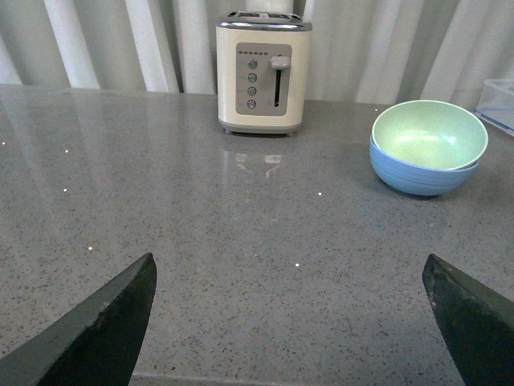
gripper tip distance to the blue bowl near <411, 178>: 335 mm
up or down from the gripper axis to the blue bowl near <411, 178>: down
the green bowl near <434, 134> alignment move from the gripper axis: 248 mm right and 81 mm down
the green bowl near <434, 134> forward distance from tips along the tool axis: 364 mm
